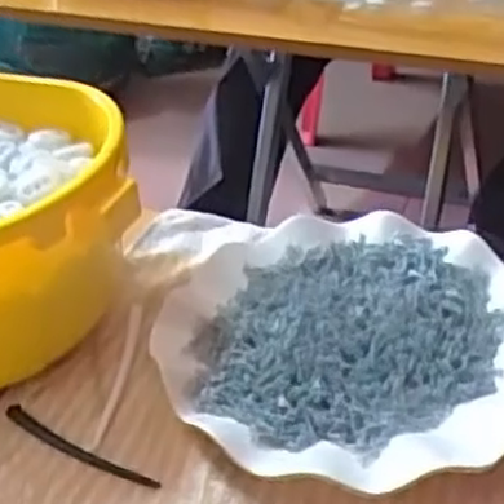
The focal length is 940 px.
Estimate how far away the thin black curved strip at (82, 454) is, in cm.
41.6
